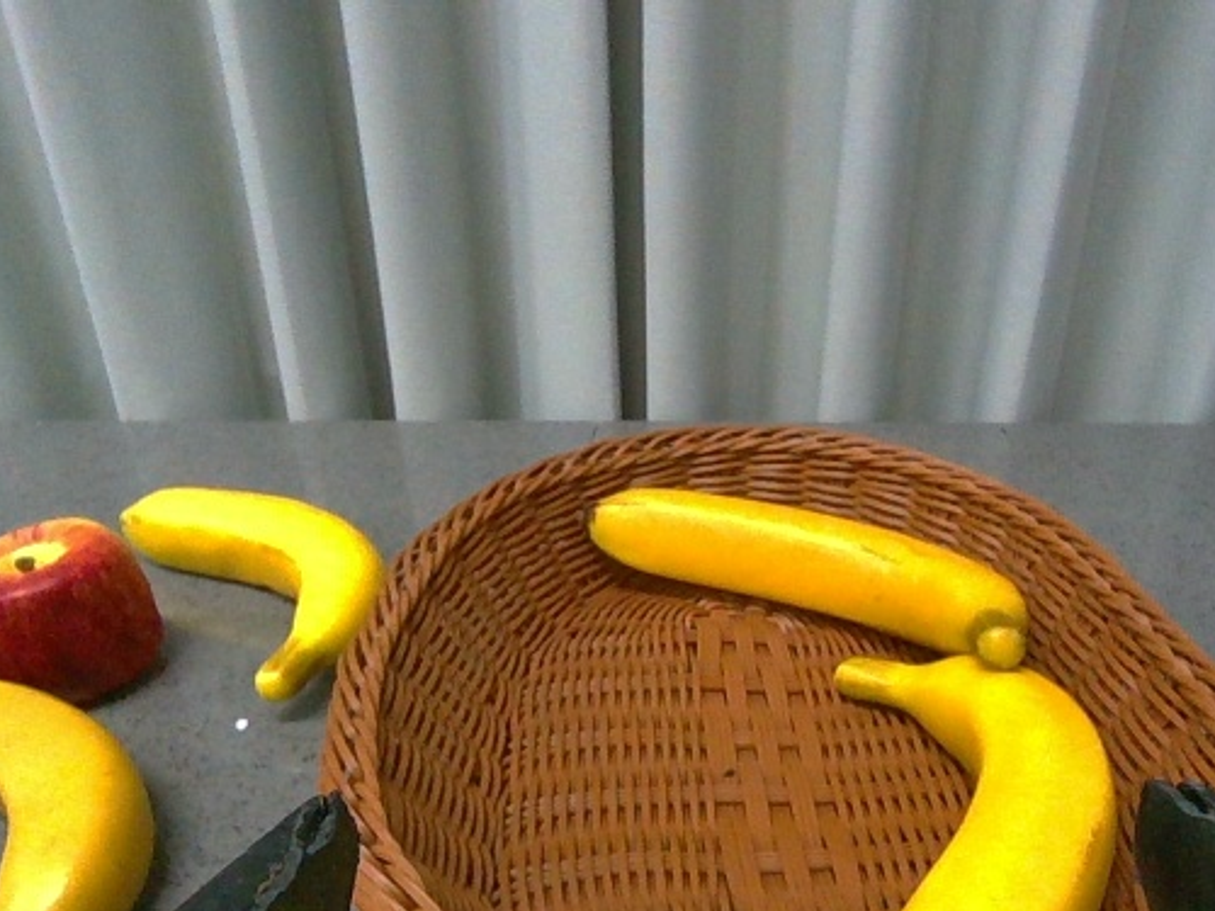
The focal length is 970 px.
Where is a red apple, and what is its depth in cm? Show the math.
Position in the image: (49, 606)
Opposite edges: (13, 530), (97, 698)
Size in pixels = sqrt((97 - 13)^2 + (698 - 530)^2) = 188 px
True size ≈ 7.4 cm
Distance from the camera = focal length * true size / size in pixels = 970 * 7.4 / 188 = 38.2 cm
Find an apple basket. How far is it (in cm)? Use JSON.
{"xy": [645, 844], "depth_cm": 30.4}
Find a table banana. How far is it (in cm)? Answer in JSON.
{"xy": [1, 747], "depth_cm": 31.2}
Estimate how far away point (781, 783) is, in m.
0.327
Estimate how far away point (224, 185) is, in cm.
62.5
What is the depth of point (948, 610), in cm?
34.7
